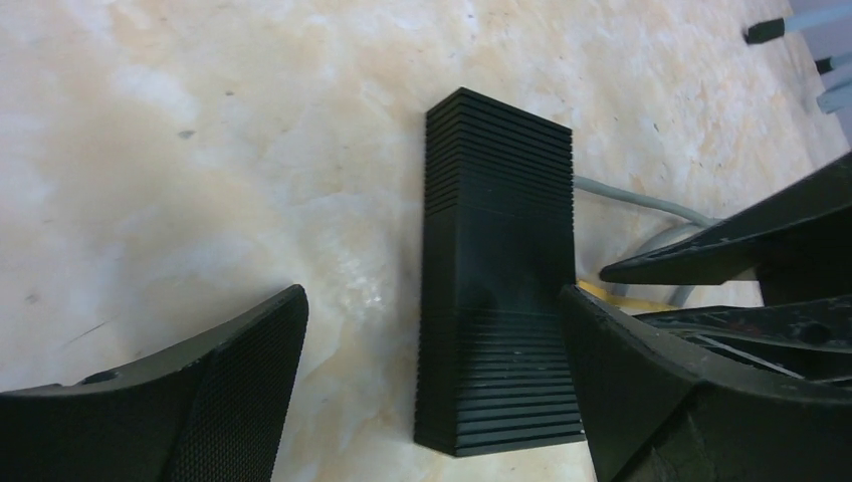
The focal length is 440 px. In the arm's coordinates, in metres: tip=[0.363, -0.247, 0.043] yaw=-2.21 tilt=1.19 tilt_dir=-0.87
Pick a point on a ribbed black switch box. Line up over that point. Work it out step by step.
Ribbed black switch box: at (495, 389)
Spot straight below the gripper: (396, 305)
Error right in the image ≈ 0.029 m
Error up in the image ≈ -0.031 m
Image right, in the arm's axes = (cos(yaw), sin(yaw)) = (cos(-2.21), sin(-2.21)) = (-0.597, -0.803)
Image up, in the arm's axes = (-sin(yaw), cos(yaw)) = (0.803, -0.597)
Move = error right * image right + error up * image up = 0.029 * (-0.597, -0.803) + (-0.031) * (0.803, -0.597) = (-0.042, -0.005) m
New position = tip + move = (0.363, -0.247) + (-0.042, -0.005) = (0.321, -0.252) m
Length of the move = sqrt((-0.042)^2 + (-0.005)^2) = 0.042 m
Already lined up (within 0.02 m)? 0.042 >= 0.02, so no
